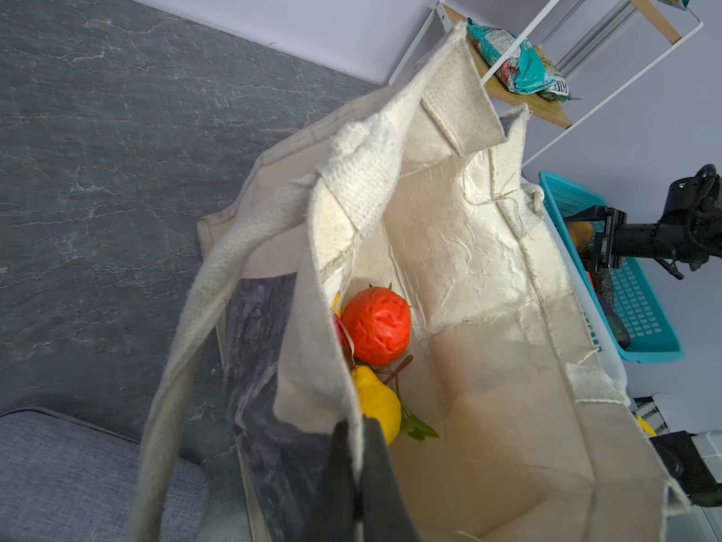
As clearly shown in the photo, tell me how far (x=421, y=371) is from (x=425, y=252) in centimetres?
12.1

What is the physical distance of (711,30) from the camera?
58.8 cm

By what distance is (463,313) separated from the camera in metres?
0.321

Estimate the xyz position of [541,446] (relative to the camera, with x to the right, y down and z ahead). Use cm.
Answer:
(13.5, 12.3, 23.3)

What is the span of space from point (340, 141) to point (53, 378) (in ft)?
1.002

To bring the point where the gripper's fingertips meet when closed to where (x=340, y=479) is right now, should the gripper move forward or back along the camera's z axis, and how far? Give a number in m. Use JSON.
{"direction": "back", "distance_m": 0.024}

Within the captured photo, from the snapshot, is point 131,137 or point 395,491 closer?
point 395,491

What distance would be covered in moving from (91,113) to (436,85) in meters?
0.400

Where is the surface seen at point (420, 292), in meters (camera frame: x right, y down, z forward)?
(0.067, 0.022, 0.344)

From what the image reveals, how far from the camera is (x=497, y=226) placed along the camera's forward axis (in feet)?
0.899

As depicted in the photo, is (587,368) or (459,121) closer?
(459,121)

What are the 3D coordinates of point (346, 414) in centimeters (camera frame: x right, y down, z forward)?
(-0.4, 3.6, 8.3)

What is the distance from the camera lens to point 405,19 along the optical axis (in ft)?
1.933

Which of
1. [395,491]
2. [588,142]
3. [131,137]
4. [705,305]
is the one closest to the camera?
[395,491]

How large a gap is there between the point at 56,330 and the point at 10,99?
24.5 cm

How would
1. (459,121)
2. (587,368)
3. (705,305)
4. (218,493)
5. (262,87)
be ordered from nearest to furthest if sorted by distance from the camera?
(459,121)
(587,368)
(218,493)
(262,87)
(705,305)

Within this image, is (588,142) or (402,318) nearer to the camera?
(402,318)

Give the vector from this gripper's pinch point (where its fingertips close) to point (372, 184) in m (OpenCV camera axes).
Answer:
(0.008, -0.078, 0.013)

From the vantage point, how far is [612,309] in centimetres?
65.9

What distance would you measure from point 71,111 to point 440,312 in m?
0.461

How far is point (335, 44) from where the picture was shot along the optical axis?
591mm

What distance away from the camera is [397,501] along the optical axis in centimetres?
6.7

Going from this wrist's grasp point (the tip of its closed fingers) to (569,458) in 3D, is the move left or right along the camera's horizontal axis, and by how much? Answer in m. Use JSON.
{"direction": "right", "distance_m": 0.149}

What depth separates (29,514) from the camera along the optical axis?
7.53 inches

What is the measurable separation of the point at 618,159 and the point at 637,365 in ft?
1.428

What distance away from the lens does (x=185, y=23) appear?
1.513 feet

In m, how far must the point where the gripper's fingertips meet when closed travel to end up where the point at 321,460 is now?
0.010
